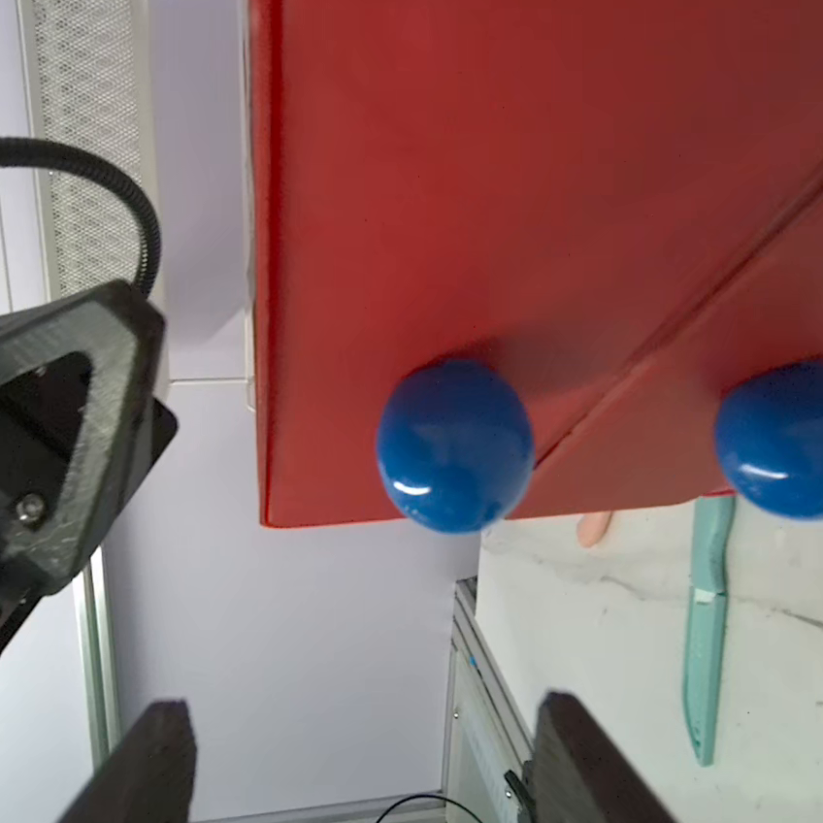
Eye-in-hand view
In this image, is the top knob at (454, 444) narrower than 3 inches? Return a boolean. Answer: True
Let me know the depth of the top knob at (454, 444). I need it in inches. Answer: The camera is separated from the top knob at (454, 444) by 4.5 inches.
